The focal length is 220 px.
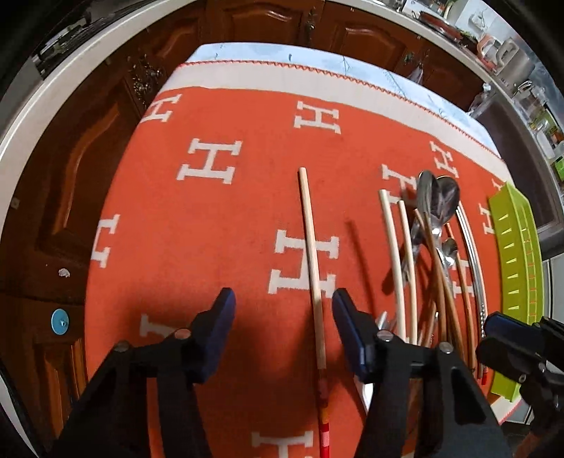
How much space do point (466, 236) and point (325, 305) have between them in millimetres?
183

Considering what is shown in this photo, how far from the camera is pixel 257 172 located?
0.17m

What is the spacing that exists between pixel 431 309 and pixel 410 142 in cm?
18.5

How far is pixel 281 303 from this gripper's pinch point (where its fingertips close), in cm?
1.2

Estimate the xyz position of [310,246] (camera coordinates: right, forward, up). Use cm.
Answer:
(2.0, 15.1, -0.5)

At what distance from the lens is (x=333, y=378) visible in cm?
12.7

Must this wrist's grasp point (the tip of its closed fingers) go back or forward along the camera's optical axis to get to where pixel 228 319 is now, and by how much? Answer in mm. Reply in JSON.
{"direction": "back", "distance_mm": 32}

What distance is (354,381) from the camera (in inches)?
5.00

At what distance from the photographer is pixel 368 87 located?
23.2 centimetres

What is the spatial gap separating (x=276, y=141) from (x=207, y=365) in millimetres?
174

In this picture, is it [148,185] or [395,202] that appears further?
[395,202]

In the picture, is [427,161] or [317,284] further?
[427,161]

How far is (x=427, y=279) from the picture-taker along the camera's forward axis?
0.516 feet

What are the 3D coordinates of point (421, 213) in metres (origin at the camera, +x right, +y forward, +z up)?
(0.116, 0.153, 0.021)

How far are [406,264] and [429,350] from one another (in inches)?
3.50

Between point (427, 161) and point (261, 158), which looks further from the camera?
point (427, 161)

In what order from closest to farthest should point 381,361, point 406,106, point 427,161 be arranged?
1. point 381,361
2. point 427,161
3. point 406,106

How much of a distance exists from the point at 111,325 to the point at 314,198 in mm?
189

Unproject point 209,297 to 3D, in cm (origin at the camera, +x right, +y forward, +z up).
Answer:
(-4.8, 13.6, -3.9)

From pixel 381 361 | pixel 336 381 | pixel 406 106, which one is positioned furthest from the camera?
pixel 406 106

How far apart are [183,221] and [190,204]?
0.01 metres

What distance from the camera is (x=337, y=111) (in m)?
0.20

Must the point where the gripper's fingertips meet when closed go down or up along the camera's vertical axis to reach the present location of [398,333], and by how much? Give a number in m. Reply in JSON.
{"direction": "down", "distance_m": 0.027}

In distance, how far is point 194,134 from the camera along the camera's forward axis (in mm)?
172

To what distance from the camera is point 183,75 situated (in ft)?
0.66

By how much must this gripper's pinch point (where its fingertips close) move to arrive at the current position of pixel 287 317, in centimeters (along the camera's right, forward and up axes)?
(0.4, 0.7, -1.7)

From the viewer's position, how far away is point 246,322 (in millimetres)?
134
